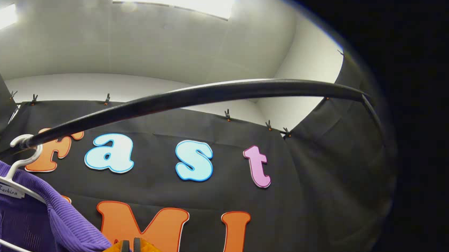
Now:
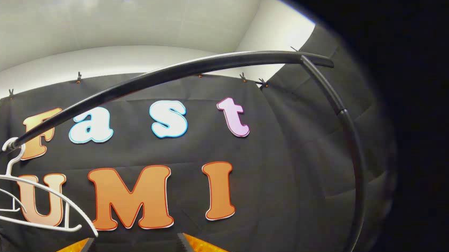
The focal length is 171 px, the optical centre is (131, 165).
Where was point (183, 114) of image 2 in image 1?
[209, 158]
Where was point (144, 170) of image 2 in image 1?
[161, 212]
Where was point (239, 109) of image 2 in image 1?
[263, 159]
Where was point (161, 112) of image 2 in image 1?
[187, 153]
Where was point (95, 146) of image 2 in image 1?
[111, 176]
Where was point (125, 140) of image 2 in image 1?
[145, 176]
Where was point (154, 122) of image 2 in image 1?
[179, 162]
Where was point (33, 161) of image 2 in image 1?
[40, 176]
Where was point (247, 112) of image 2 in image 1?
[270, 162]
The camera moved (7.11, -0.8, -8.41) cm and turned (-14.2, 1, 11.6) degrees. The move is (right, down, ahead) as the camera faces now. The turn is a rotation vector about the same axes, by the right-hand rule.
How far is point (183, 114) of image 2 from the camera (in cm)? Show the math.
Same point in image 1: (209, 158)
Lens distortion: too large to triangulate
Estimated depth ≈ 86.5 cm
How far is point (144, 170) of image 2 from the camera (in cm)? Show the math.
Same point in image 1: (161, 212)
Lens distortion: too large to triangulate
Estimated depth ≈ 79.1 cm
